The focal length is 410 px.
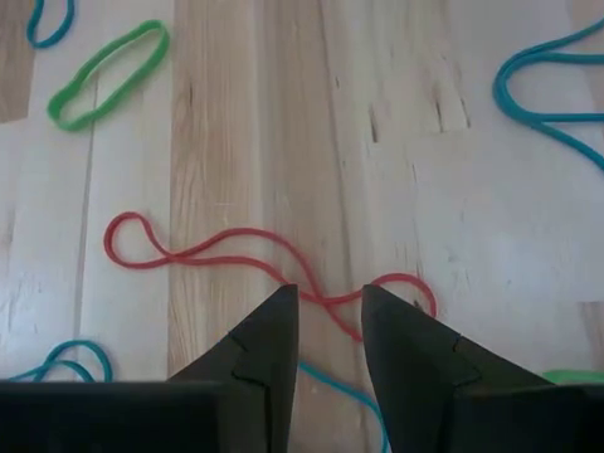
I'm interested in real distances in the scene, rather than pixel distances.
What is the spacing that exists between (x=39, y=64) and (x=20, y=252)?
10.8 centimetres

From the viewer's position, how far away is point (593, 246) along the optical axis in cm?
14.2

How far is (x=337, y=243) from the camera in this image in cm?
16.2

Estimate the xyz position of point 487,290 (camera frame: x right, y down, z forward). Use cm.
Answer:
(6.6, 2.3, 14.6)

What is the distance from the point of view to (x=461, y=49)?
0.563ft

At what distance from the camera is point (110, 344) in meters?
0.172

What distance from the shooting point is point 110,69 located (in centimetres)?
21.2

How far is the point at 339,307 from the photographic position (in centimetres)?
15.6

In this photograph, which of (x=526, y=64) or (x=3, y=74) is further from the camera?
(x=3, y=74)

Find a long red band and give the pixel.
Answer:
[228, 259]

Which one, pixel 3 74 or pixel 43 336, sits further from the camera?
pixel 3 74

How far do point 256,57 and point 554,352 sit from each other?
0.172m

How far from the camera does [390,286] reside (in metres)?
0.154

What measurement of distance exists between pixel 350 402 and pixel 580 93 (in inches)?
5.70

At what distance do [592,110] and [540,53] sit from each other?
0.099ft

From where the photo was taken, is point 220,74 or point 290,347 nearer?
point 290,347

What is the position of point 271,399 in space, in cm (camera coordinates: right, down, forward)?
(-0.5, 2.6, 6.0)

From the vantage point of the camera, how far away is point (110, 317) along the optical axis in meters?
0.175
